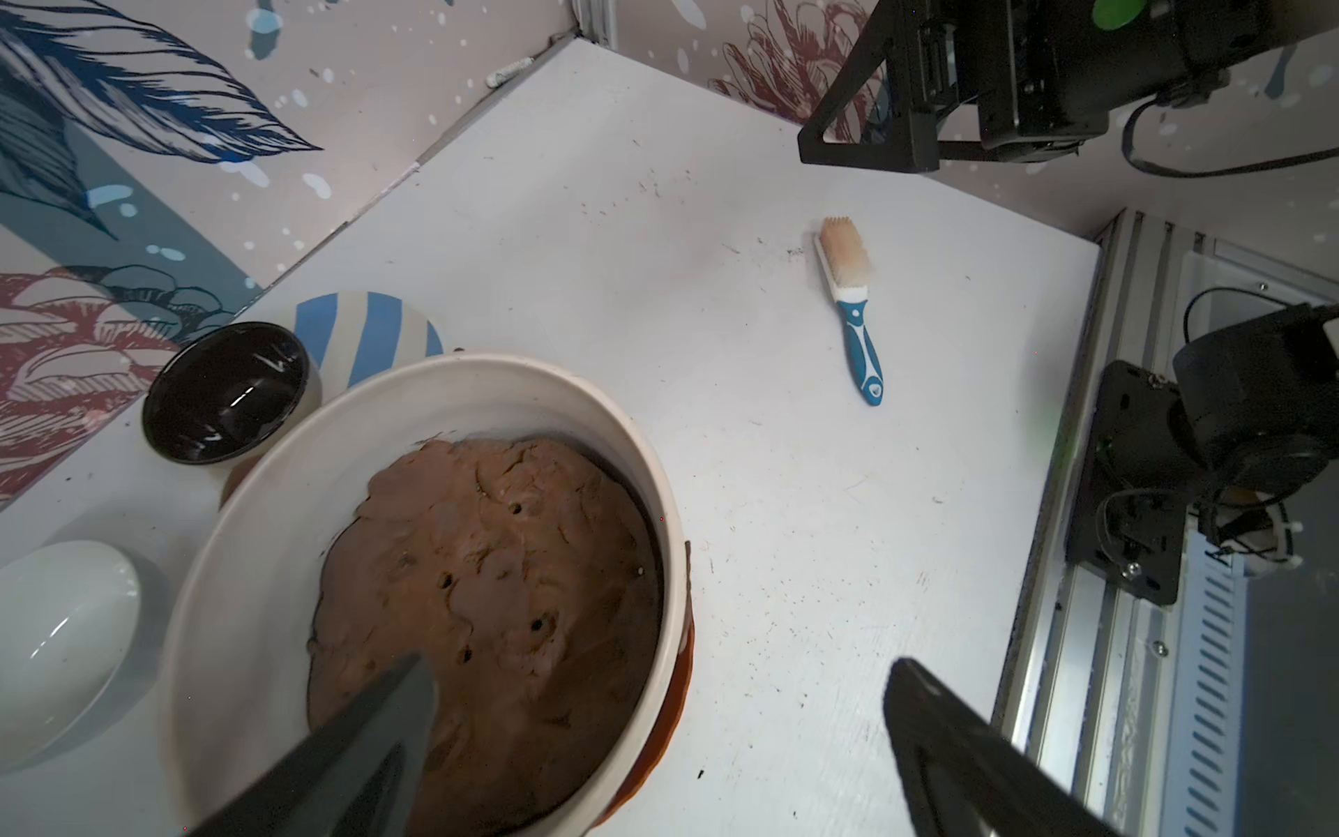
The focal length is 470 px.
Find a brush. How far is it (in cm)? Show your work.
Pixel: (844, 257)
Edges: (833, 217), (882, 395)
Size in the image = √((882 − 833)² + (395 − 217)²) = 185 px
Real size ≈ 18.1 cm
Distance from the camera = focal length × real size / size in the image = 470 × 18.1 / 185 = 46.0 cm
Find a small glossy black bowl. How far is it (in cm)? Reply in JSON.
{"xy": [234, 388], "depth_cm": 37.8}
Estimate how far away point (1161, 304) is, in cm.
47.2
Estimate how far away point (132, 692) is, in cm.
28.4
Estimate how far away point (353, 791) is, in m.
0.073
